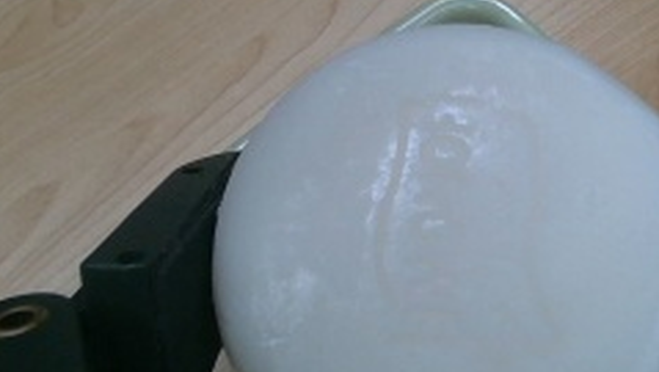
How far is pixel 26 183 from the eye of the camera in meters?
0.201

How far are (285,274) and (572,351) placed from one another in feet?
0.108

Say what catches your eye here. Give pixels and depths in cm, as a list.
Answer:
- white soap bar (470, 252): 6.7 cm

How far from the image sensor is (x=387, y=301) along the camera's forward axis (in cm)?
6.7

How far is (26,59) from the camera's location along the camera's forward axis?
0.713 feet

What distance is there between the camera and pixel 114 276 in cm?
6.8

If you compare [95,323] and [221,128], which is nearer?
[95,323]

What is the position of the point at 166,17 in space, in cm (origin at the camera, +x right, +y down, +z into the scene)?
(-5.8, -6.1, 21.8)

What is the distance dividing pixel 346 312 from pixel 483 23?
5.19 inches

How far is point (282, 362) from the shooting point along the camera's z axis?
0.226ft

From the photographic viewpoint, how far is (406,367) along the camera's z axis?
65 mm

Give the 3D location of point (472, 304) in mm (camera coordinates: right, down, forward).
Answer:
(16, 13, 65)

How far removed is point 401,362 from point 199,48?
0.560ft

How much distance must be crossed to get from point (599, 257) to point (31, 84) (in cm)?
20.3

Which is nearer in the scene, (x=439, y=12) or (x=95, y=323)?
(x=95, y=323)

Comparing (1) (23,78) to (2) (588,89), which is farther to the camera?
(1) (23,78)

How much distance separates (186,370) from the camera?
75 mm

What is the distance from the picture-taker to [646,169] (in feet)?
0.226
